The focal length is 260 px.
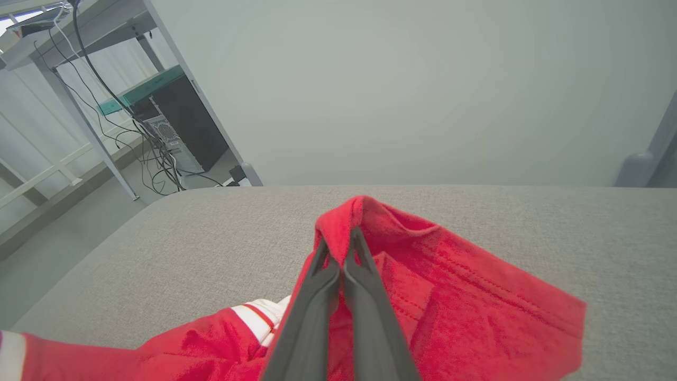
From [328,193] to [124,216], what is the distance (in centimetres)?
162.1

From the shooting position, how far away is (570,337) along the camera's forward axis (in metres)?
0.147

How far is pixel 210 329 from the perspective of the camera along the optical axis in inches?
6.83

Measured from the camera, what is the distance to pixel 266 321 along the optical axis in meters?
0.179

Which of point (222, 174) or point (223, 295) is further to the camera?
point (222, 174)

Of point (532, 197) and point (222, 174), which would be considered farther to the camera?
point (222, 174)

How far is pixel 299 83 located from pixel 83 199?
221.3 cm

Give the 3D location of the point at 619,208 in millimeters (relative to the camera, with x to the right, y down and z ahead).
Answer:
(251, -4, 223)

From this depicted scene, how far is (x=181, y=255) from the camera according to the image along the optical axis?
33.8 cm

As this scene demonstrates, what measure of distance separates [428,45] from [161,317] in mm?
547

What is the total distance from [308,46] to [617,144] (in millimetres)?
591

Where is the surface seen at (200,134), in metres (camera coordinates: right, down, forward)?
(-0.786, -0.450, 1.482)

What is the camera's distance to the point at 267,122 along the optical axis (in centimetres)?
68.9

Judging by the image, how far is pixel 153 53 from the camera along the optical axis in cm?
143.6

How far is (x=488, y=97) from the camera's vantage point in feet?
1.516

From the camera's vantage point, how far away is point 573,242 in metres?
0.207

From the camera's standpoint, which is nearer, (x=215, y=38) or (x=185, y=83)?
(x=215, y=38)
